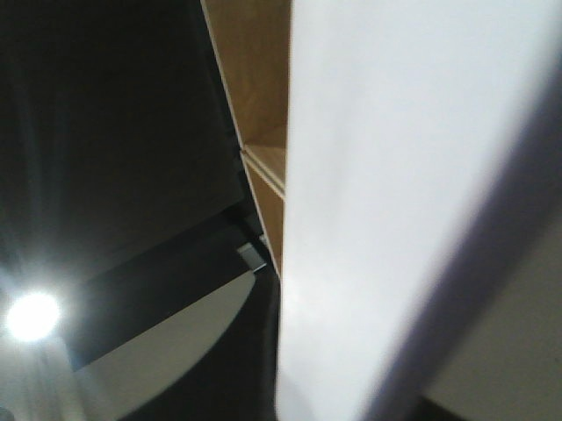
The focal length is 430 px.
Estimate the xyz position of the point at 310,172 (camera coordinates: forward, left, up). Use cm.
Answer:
(5.5, -0.4, 0.3)

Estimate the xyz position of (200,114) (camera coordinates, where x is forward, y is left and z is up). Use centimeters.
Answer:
(122.5, 22.4, 23.2)

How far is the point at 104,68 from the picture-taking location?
1.05 m

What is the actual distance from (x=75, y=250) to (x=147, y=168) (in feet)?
0.97

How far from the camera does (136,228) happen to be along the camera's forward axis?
129.4 centimetres

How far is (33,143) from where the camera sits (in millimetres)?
908

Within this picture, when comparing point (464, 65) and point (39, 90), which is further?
point (39, 90)

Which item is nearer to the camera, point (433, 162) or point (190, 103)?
point (433, 162)

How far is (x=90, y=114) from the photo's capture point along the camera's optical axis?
107.7 cm

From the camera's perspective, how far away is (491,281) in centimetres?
4.6

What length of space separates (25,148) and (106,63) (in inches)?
11.11

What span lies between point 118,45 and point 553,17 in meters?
1.14

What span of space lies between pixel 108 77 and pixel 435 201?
1.15 metres

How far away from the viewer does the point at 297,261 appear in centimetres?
6.7

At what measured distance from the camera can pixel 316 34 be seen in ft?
0.15

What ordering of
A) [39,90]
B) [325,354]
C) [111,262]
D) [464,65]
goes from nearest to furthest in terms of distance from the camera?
[464,65], [325,354], [39,90], [111,262]

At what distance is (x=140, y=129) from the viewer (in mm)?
1157

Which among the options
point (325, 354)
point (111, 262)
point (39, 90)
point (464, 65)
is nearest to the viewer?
point (464, 65)

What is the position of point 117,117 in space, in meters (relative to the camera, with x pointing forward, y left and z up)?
(1.112, 0.415, 0.201)

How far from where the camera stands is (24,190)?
0.94 metres

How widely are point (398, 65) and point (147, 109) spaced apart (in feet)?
3.88

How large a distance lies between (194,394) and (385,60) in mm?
56

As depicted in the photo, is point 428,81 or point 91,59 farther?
point 91,59
